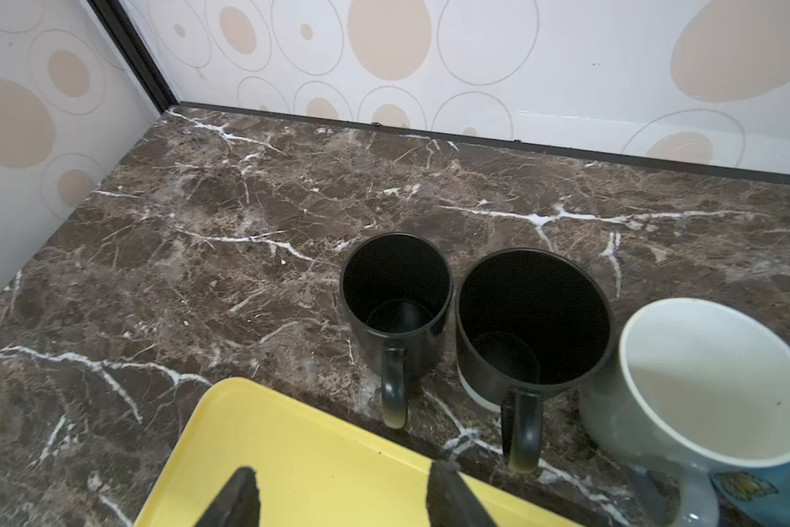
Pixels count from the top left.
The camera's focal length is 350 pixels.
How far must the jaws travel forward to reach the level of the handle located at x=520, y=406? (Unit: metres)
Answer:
roughly 0.085 m
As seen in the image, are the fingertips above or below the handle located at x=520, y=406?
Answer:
below
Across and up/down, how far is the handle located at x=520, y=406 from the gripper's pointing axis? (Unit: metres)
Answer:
0.102 m right, then 0.061 m down
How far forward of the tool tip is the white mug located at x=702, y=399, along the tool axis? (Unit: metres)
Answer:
roughly 0.094 m
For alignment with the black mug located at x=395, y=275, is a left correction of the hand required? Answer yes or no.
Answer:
no
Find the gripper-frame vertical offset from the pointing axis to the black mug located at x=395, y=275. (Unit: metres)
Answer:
0.044 m down
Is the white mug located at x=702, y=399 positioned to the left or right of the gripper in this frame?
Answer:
right
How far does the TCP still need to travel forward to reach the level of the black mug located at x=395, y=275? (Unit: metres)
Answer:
roughly 0.210 m
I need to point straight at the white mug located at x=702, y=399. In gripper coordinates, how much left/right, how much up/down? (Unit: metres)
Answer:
0.217 m right, then 0.066 m down
